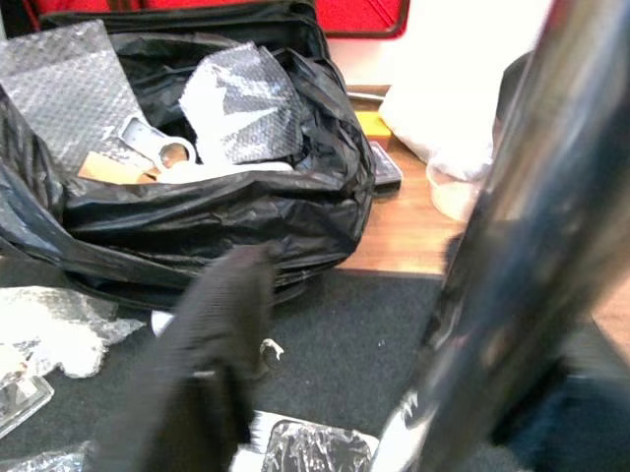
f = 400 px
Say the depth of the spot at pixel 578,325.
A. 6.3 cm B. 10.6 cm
A. 6.3 cm
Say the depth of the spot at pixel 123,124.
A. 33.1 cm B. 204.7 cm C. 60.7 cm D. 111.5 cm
C. 60.7 cm
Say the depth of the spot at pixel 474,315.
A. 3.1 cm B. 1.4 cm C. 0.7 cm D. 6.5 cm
D. 6.5 cm
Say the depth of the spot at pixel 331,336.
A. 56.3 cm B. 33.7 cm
A. 56.3 cm
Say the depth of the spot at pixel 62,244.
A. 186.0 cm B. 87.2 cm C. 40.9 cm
C. 40.9 cm
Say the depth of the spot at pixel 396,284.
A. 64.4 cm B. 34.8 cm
A. 64.4 cm
